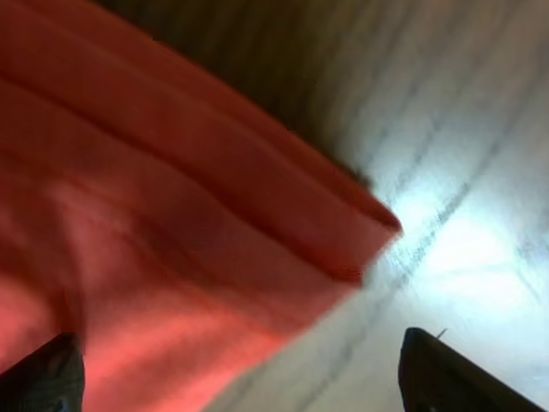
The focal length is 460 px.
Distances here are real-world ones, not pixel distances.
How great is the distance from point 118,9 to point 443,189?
0.075 m

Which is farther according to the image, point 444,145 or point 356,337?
point 356,337

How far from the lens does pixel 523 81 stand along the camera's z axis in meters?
0.091

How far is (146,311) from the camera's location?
10.5 cm

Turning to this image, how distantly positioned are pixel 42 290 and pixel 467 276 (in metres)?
0.100

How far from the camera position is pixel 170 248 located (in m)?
0.099

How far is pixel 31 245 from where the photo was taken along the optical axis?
98 mm

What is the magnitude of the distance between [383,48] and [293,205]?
3.5 cm

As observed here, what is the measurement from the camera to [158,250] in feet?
0.325

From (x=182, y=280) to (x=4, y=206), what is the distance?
1.65 inches

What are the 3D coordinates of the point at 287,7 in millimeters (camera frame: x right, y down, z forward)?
(2, -36, 83)

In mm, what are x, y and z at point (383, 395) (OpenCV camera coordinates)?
(29, 52, 127)

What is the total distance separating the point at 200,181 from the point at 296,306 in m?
0.037

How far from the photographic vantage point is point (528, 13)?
0.280ft

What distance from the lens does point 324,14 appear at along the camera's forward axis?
83 millimetres

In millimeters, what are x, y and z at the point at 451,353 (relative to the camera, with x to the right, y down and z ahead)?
(31, 26, 82)

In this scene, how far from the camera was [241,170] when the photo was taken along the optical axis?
93mm

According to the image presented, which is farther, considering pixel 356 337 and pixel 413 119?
pixel 356 337

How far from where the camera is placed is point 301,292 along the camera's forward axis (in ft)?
0.343

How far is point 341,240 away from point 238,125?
3.4cm

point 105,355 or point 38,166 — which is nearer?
point 38,166
